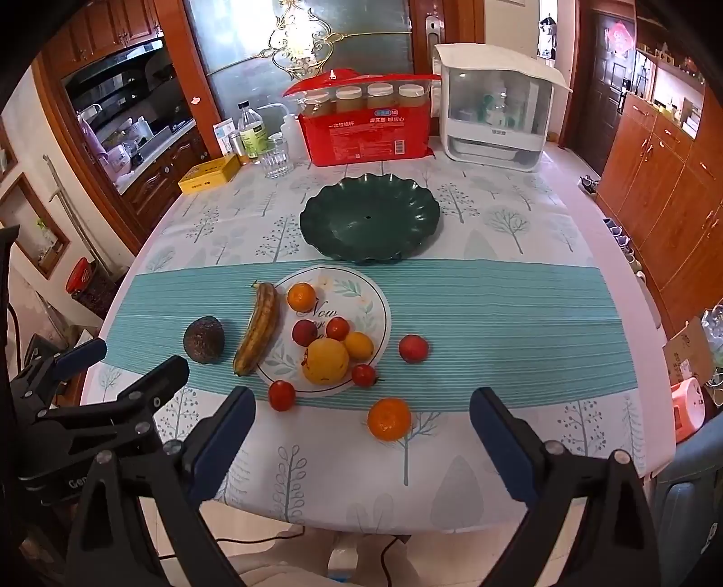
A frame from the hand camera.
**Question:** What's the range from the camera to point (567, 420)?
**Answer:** The depth is 10.0 in.

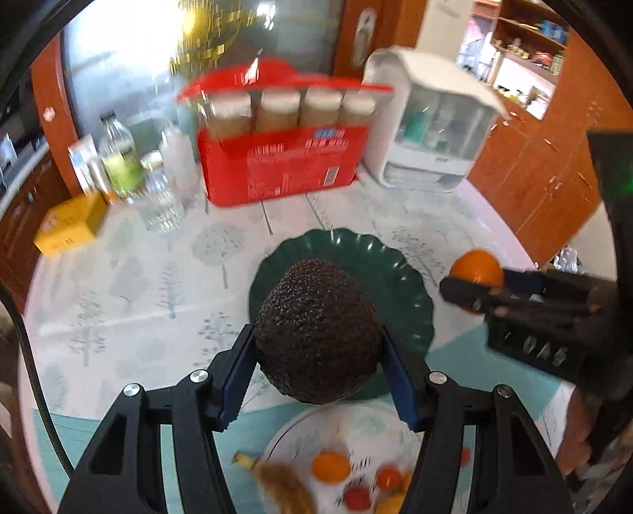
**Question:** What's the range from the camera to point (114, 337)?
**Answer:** The depth is 9.5 in.

